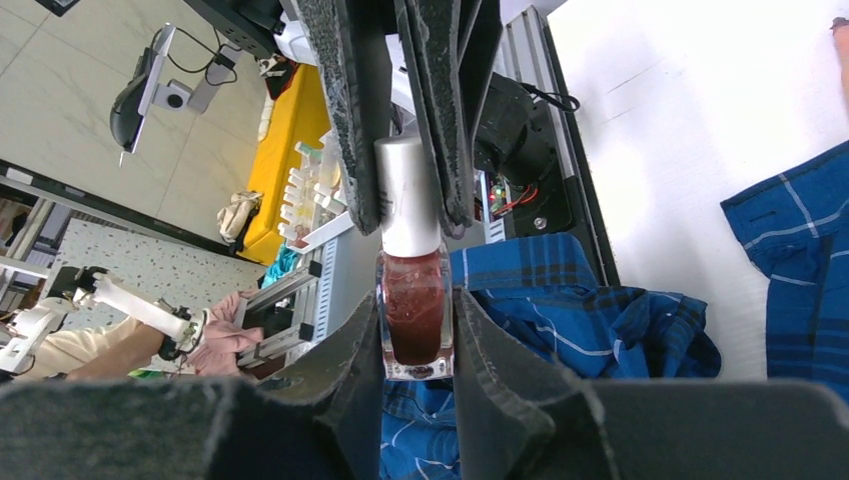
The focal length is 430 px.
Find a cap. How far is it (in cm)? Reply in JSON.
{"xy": [410, 230], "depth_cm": 11.3}
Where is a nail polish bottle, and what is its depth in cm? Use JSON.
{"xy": [413, 262], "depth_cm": 11.5}
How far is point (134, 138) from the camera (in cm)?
57.5
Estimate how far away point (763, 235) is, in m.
0.325
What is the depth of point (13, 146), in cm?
196.0
